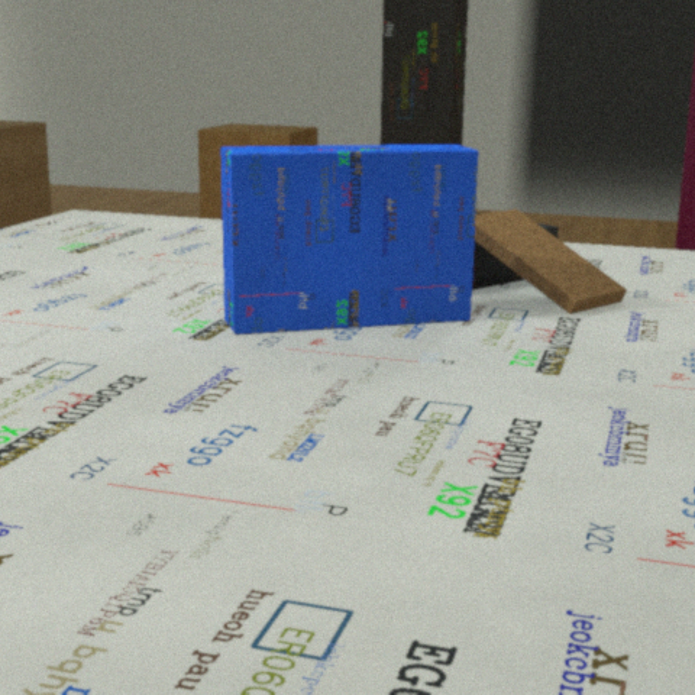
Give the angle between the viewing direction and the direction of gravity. 74°.
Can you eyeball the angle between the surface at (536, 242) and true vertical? 67°.
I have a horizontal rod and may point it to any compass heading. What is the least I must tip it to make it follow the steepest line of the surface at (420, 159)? 89°.
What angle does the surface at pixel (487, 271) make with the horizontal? 90°.
